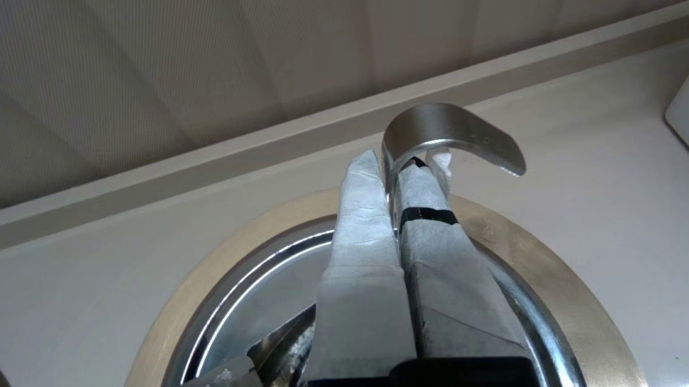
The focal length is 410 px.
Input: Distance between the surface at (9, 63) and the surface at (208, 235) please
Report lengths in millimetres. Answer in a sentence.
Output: The actual distance between the surface at (9, 63) and the surface at (208, 235) is close to 155 mm.
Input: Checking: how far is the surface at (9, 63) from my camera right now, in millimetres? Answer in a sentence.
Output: Along the camera's viewing axis, the surface at (9, 63) is 236 mm out.
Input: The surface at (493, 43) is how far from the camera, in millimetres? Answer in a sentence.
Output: The distance between the lens and the surface at (493, 43) is 320 mm.
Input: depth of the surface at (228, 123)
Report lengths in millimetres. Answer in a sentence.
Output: The distance from the camera to the surface at (228, 123) is 313 mm.
